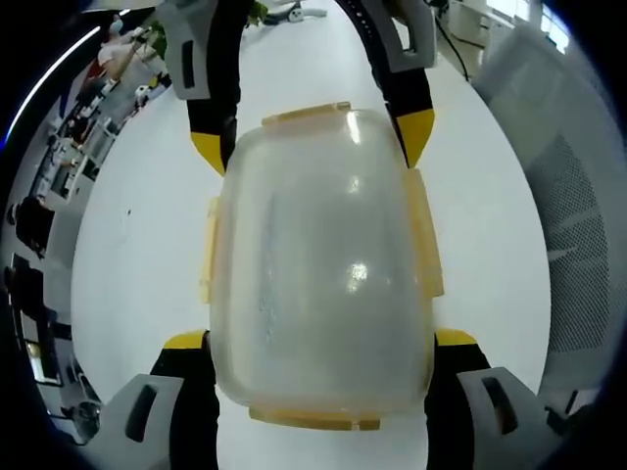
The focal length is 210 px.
For the spot at pixel 162,157 versus the spot at pixel 419,70, the deeper object is the spot at pixel 162,157.
For the spot at pixel 252,80 versus the spot at pixel 476,143, the deeper object is the spot at pixel 252,80.
For the spot at pixel 312,67 versus the spot at pixel 253,70, the deeper object is the spot at pixel 253,70.
The vector from the spot at pixel 252,80 to the spot at pixel 476,143 has a length of 371 millimetres.
Measured from the camera, the spot at pixel 460,276 is 135 millimetres away.
The direct distance between the spot at pixel 460,276 and the spot at pixel 253,70 works out to 480 millimetres.
